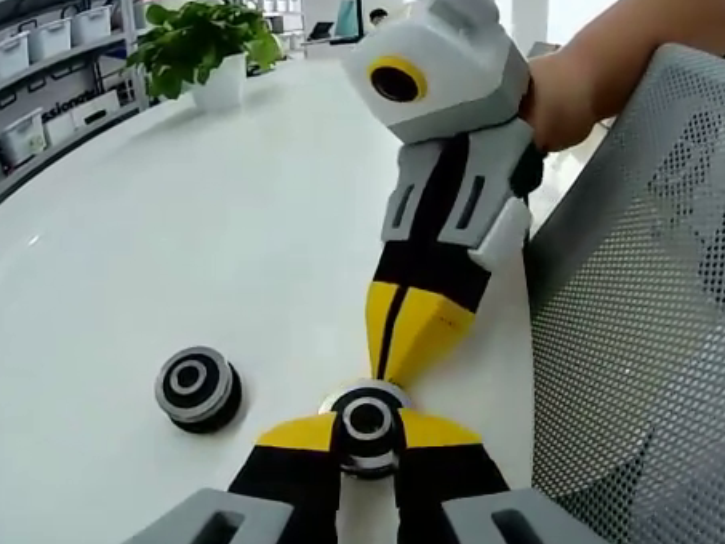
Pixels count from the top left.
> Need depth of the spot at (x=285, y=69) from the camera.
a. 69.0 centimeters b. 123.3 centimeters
b.
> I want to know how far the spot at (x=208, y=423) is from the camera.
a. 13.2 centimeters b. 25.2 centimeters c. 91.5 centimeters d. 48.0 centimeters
a.
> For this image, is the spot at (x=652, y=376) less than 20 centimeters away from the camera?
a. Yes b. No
a.
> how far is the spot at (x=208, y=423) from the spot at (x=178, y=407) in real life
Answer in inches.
0.6 inches
